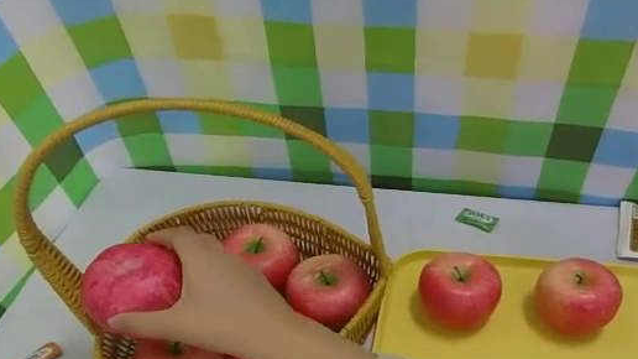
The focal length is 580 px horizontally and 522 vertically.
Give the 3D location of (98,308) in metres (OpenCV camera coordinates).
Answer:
(-0.157, 0.103, 0.425)

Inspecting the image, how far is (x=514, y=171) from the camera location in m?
0.69

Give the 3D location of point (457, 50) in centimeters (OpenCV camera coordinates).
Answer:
(13.9, -14.2, 59.8)

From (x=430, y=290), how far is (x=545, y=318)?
11.3 centimetres

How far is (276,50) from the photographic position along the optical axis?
654mm

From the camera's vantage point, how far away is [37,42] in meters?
0.65

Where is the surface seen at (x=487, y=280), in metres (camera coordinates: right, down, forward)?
(0.156, 0.103, 0.517)

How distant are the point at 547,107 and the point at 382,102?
0.590ft

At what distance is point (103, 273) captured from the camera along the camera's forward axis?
1.441ft

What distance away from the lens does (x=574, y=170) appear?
2.212 ft

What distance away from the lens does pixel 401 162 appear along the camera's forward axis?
28.74 inches

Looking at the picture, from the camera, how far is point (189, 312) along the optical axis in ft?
1.30

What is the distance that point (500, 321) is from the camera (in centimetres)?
55.1

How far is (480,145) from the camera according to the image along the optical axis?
688 mm

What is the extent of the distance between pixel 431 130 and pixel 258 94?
0.669ft

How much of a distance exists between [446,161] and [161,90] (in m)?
0.35
